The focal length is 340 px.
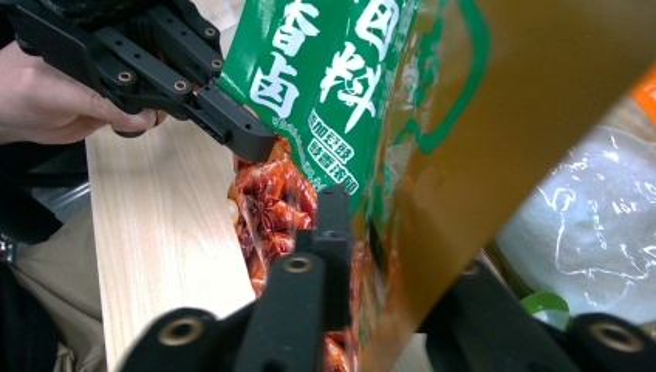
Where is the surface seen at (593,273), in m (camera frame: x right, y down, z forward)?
(0.106, 0.035, 0.134)

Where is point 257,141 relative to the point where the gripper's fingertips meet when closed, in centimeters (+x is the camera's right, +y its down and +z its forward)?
(-4.2, -2.7, 4.5)

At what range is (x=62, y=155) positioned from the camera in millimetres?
1089

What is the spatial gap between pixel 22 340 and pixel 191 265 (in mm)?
203

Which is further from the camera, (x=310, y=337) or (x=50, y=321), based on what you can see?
(x=50, y=321)

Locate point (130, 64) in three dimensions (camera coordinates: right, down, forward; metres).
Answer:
(-0.092, -0.057, 0.156)

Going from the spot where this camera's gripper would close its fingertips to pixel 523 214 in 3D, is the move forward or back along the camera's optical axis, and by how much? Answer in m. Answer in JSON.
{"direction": "forward", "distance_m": 0.043}

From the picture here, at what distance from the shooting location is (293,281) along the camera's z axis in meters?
0.065

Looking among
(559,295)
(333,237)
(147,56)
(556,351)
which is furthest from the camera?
(147,56)

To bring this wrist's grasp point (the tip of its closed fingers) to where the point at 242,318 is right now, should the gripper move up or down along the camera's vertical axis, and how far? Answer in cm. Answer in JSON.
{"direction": "down", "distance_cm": 1.9}

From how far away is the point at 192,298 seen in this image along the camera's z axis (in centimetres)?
21.1

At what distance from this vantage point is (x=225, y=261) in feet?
0.717

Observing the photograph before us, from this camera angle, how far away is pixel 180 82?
0.527 feet

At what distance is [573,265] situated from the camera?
0.137 meters

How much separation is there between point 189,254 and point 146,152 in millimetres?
117

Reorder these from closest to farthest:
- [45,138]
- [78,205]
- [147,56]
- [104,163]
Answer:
[147,56]
[45,138]
[104,163]
[78,205]

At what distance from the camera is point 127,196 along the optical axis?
270mm

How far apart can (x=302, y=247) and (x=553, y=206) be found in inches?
4.99

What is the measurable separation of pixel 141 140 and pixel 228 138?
181 mm

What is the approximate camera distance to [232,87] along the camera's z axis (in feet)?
0.537

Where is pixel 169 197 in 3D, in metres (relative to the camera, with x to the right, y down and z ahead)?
(-0.122, 0.009, 0.258)

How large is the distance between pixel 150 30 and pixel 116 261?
16.1 cm

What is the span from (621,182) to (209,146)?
0.261 m

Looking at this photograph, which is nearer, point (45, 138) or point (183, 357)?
point (183, 357)

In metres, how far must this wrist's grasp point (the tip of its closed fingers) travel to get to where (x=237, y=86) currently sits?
0.091

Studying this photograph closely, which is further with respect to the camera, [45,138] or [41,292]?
[41,292]

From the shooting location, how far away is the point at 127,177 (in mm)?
281
